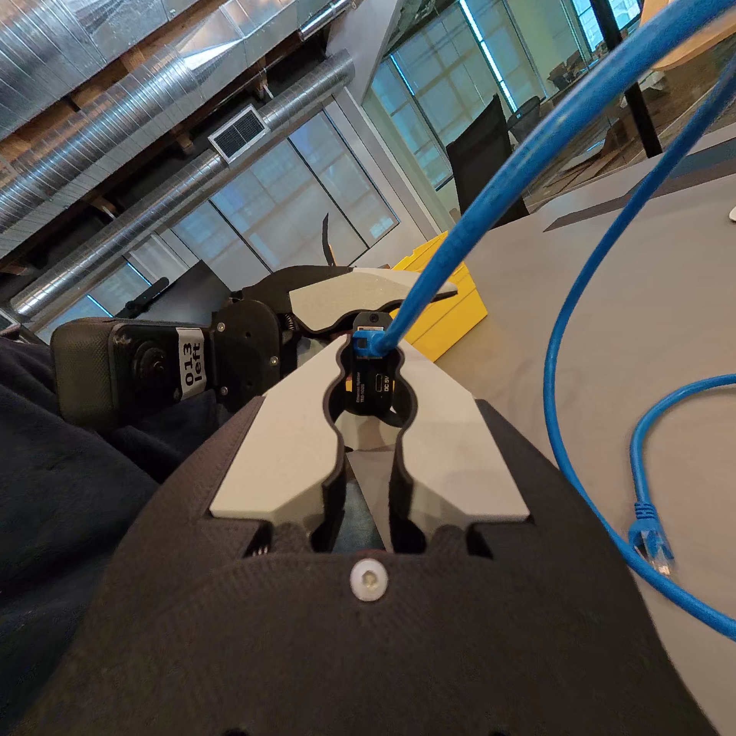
Is the grey table at (597, 318) nearer to the point the photo was taken from than the loose blue plug at (651, 546)?
no
Is pixel (577, 213) nearer to the point the photo was taken from than the switch at (374, 382)?
no
Is pixel (88, 134) nearer to the point the photo was taken from than the yellow bin at (446, 314)?
no
